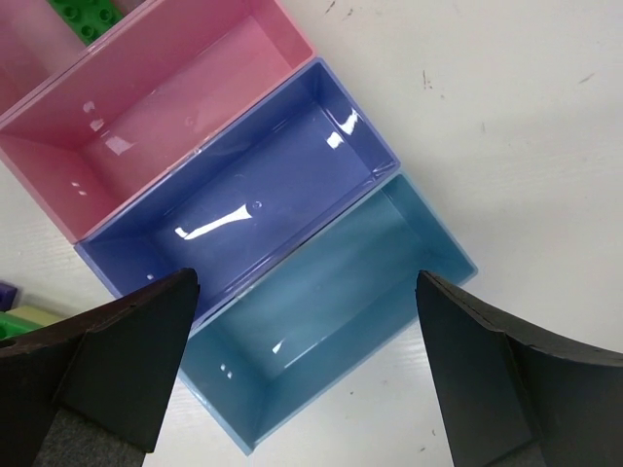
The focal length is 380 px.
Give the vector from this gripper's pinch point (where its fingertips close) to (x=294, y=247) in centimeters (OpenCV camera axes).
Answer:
(-0.8, -1.0, 6.1)

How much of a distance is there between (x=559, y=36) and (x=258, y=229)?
0.866 feet

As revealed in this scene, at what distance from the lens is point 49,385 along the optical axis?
7.0 cm

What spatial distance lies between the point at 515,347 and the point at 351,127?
189 millimetres

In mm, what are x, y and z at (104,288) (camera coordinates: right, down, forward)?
(-156, 42, 275)

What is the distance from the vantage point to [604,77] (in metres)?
0.284

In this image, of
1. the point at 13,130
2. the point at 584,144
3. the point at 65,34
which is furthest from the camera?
the point at 584,144

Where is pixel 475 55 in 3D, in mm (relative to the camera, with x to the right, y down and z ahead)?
(114, -129, 278)

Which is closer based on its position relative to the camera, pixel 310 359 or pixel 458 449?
pixel 458 449

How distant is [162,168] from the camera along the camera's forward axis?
27.0 centimetres

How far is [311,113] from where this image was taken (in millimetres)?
270

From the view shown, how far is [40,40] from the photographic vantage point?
0.857 ft

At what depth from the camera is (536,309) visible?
29.1cm

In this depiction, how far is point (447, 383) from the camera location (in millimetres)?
113

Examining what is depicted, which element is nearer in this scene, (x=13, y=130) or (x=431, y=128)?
(x=13, y=130)

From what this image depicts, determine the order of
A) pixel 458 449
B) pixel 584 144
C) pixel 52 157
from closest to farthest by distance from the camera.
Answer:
1. pixel 458 449
2. pixel 52 157
3. pixel 584 144

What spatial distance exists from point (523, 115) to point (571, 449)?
0.276 meters

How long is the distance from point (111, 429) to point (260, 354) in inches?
7.72

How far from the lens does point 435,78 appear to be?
27.8 cm

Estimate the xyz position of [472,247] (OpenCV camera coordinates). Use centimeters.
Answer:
(11.4, 1.3, 28.6)

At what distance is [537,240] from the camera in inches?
11.34

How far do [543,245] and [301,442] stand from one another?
0.237 metres

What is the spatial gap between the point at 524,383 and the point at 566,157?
27.5 centimetres

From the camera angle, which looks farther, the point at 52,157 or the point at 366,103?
the point at 366,103

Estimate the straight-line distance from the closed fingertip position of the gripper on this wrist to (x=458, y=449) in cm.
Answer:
7.5

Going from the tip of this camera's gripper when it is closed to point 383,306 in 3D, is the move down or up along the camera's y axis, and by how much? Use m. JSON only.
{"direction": "down", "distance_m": 0.034}

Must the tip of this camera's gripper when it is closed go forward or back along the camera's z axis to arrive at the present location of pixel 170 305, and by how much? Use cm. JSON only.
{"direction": "back", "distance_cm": 2.5}
